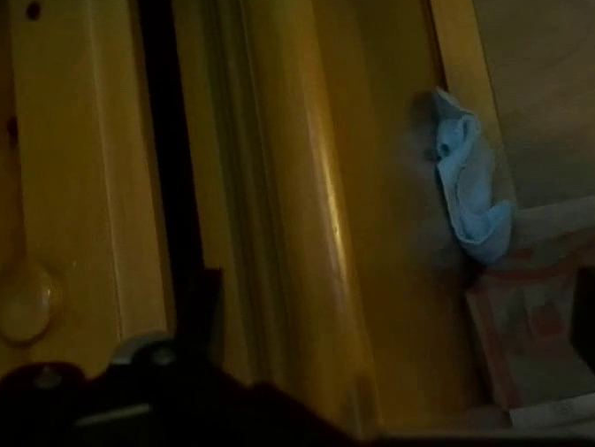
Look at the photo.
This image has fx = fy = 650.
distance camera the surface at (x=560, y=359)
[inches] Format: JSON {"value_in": 19.2}
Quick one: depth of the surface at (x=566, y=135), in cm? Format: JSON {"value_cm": 63.1}
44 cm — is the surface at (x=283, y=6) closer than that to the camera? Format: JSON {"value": true}
